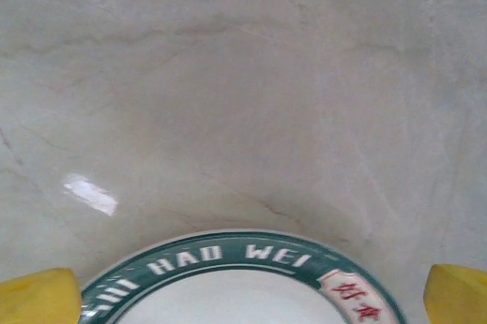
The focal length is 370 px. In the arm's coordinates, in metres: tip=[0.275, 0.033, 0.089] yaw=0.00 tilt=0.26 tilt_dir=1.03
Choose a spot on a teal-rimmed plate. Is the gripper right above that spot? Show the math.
Teal-rimmed plate: at (234, 296)
Where the gripper would land: (227, 189)
Error right in the image ≈ 0.002 m
Error up in the image ≈ -0.054 m
Image right, in the arm's axes = (cos(yaw), sin(yaw)) = (cos(0.00), sin(0.00)) = (1.000, 0.000)
Image up, in the arm's axes = (-sin(yaw), cos(yaw)) = (0.000, 1.000)
Move = error right × image right + error up × image up = 0.002 × (1.000, 0.000) + (-0.054) × (0.000, 1.000) = (0.002, -0.054) m
Target = tip + move = (0.275, 0.033) + (0.002, -0.054) = (0.277, -0.021) m
Distance to move = √(0.002² + (-0.054)²) = 0.054 m
Lined up (within 0.02 m)? 0.054 ≥ 0.02, so no
